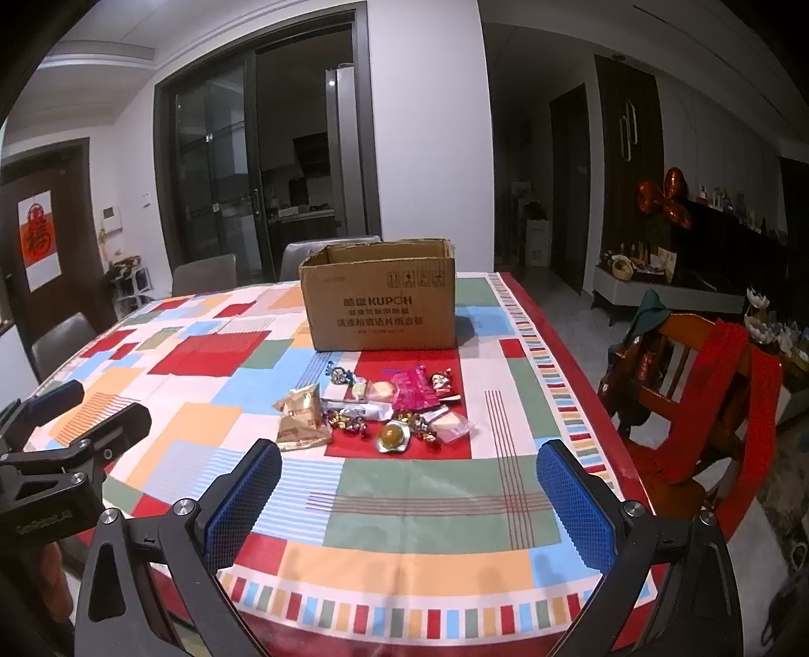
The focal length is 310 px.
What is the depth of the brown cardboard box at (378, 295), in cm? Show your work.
Actual size ≈ 22.8 cm
Edges: (304, 297), (454, 293)
Apparent size = sqrt((454 - 304)^2 + (297 - 293)^2) = 150 px
Distance = focal length * actual size / apparent size = 310 * 22.8 / 150 = 47.1 cm
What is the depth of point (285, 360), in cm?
49.7
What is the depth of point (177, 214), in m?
1.596
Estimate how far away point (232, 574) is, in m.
0.183
